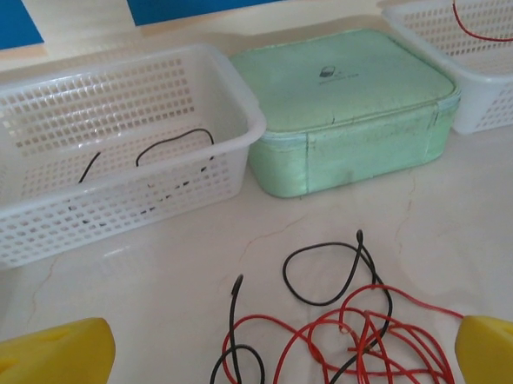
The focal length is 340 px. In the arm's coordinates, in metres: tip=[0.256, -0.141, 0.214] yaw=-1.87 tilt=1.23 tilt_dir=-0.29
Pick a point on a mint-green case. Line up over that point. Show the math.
Mint-green case: at (346, 88)
Spot straight below the gripper: below the image
Gap right in the image ≈ 0.073 m
Gap up in the image ≈ 0.342 m
Image right, in the arm's axes = (cos(yaw), sin(yaw)) = (cos(-1.87), sin(-1.87)) = (-0.295, -0.956)
Image up, in the arm's axes = (-sin(yaw), cos(yaw)) = (0.956, -0.295)
Move = gap right × image right + gap up × image up = 0.073 × (-0.295, -0.956) + 0.342 × (0.956, -0.295) = (0.305, -0.171) m
Goal = tip + move = (0.256, -0.141) + (0.305, -0.171) = (0.561, -0.312) m
Length of the move = √(0.305² + (-0.171)²) = 0.350 m
Already lined up (within 0.02 m)? 0.350 ≥ 0.02, so no
